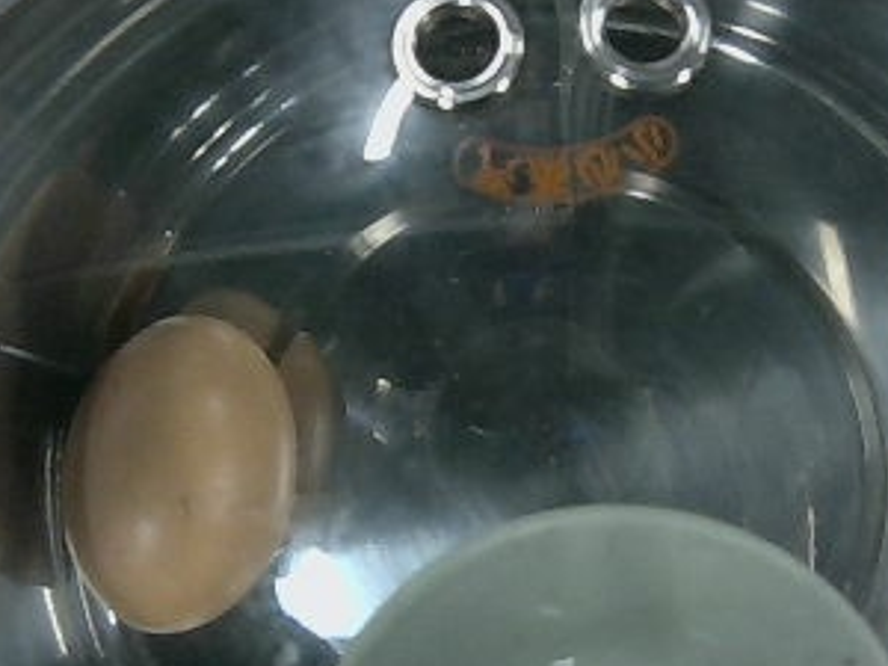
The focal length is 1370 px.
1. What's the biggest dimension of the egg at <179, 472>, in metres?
close to 0.06 m
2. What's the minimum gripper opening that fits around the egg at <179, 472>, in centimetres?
The egg at <179, 472>: about 4 cm.
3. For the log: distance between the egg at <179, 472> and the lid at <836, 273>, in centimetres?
Close to 13 cm.
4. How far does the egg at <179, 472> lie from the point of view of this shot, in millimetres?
That's 243 mm.
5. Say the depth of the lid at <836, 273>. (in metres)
The lid at <836, 273> sits about 0.27 m away.
